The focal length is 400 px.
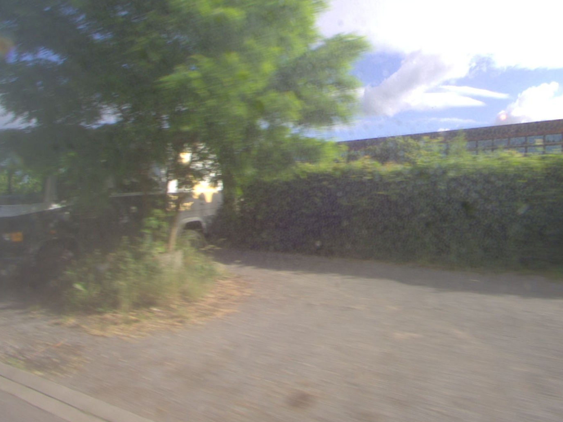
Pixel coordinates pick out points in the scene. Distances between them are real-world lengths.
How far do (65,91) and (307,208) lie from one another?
6338 mm

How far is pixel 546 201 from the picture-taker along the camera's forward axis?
7.31 metres

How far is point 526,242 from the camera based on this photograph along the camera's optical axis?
7.71 metres

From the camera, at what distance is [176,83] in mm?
4127

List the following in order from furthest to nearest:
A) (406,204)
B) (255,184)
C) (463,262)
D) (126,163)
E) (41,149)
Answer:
(255,184) > (406,204) > (463,262) > (126,163) > (41,149)

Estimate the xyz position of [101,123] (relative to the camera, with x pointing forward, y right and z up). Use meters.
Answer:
(7.22, -3.16, 1.49)

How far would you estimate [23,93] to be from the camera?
16.8 ft

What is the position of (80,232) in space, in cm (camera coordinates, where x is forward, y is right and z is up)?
(729, -353, -36)

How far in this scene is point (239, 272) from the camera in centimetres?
721

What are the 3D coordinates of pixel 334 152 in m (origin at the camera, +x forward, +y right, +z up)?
(6.88, 0.93, 0.97)

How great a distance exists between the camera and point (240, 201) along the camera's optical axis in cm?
1154

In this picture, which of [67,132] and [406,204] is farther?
[406,204]

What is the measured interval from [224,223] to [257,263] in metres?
2.81

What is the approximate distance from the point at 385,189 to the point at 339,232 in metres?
1.72

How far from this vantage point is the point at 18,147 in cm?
496

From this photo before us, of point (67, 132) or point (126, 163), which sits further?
point (67, 132)

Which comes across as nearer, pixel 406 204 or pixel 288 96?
pixel 288 96

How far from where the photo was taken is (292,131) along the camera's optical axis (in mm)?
7463

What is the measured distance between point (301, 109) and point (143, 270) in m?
3.17

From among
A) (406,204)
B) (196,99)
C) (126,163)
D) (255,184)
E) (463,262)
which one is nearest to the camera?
(196,99)

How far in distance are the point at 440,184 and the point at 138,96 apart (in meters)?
6.19

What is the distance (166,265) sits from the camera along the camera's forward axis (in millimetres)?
5703

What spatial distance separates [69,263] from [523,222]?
25.9 ft
